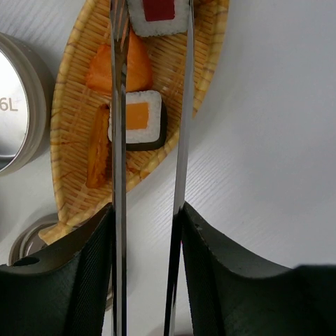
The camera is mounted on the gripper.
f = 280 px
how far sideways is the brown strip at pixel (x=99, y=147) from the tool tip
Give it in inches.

From here, 1.5 in left.

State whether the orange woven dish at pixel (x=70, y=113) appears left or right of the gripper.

Left for the orange woven dish at pixel (x=70, y=113).

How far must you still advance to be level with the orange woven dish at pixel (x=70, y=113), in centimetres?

Approx. 9.5 cm.

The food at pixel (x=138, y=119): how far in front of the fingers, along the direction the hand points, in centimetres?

Looks like 7.8 cm.

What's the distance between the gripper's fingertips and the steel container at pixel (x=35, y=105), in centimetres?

The fingertips are 11.5 cm from the steel container at pixel (x=35, y=105).

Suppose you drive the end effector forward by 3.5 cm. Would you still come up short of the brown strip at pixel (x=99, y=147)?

yes

